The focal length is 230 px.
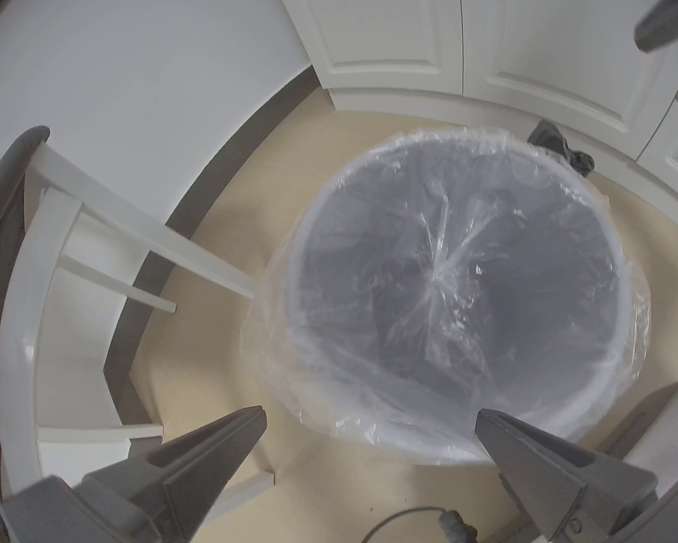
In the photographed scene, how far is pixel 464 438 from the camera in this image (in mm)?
85

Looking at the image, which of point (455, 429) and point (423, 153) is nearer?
point (455, 429)

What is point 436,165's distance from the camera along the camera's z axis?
178mm

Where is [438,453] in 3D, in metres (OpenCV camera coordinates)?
(0.046, 0.086, 0.083)

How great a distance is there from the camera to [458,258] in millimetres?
205

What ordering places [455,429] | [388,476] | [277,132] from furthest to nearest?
[277,132] → [388,476] → [455,429]

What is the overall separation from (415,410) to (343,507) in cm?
33.7

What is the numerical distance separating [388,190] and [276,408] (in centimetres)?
39.0

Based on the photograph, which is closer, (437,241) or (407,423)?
(407,423)

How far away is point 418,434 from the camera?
92mm

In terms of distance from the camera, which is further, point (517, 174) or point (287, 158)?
point (287, 158)

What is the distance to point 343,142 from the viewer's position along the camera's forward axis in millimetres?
590

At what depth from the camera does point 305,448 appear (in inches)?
12.55

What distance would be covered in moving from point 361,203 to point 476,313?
156 mm

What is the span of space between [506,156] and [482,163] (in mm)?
21

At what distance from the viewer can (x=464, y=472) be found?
0.222 metres

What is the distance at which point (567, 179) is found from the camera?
115mm

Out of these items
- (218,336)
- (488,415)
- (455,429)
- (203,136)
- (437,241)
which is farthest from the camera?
(203,136)

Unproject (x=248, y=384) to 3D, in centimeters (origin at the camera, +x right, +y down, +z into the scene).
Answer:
(-18.0, 21.3, 40.3)

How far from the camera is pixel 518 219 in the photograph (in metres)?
0.167

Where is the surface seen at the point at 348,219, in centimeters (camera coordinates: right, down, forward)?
(0.7, -4.0, 17.8)

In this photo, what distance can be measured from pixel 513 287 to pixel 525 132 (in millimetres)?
459

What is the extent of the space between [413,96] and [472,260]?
515 mm
